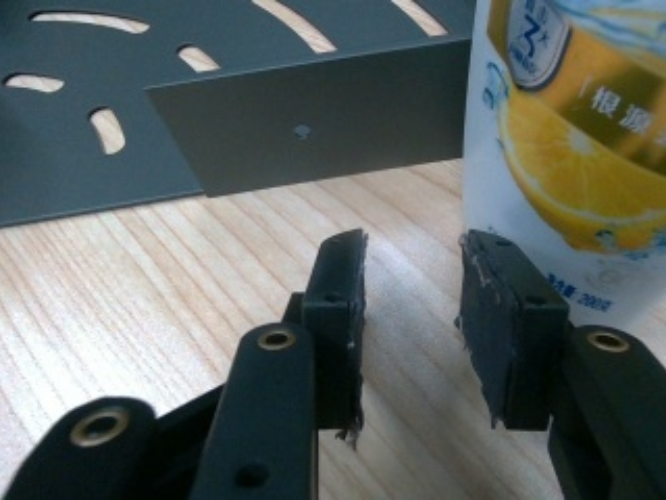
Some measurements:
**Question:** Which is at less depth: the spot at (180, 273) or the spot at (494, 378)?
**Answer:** The spot at (494, 378).

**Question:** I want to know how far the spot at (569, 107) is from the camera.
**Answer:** 6.4 cm.

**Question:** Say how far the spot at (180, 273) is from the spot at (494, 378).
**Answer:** 8.6 cm.

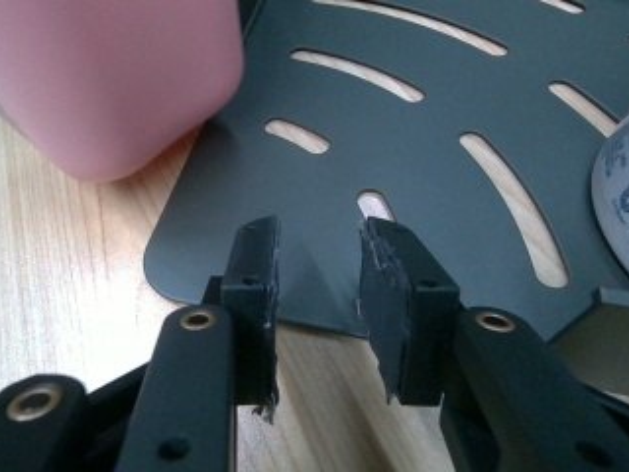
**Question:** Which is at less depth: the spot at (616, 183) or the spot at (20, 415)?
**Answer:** The spot at (20, 415).

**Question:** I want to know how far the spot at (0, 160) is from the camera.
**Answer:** 15.0 cm.

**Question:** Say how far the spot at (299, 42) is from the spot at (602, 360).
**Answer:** 15.1 cm.

